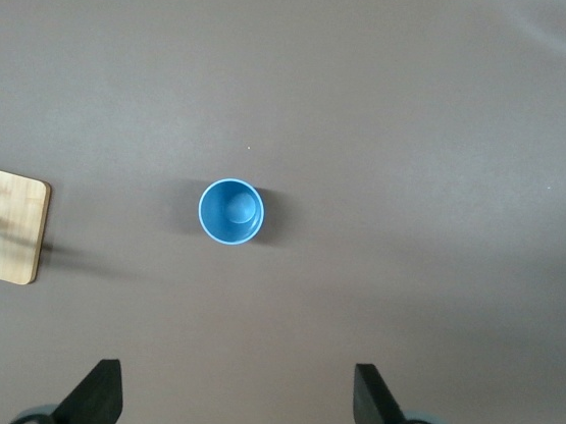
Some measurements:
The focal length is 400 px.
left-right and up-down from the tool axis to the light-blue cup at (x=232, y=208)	Left by 3.6 cm / up by 6.6 cm
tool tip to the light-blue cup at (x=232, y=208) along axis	41.6 cm
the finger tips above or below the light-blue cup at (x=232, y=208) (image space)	Below
